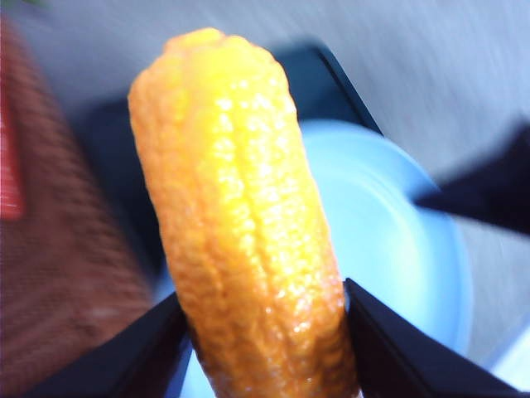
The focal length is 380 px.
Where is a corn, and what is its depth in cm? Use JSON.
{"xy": [230, 182], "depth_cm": 8.4}
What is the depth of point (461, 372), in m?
0.072
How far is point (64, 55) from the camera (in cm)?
33.1
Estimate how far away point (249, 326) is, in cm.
8.5
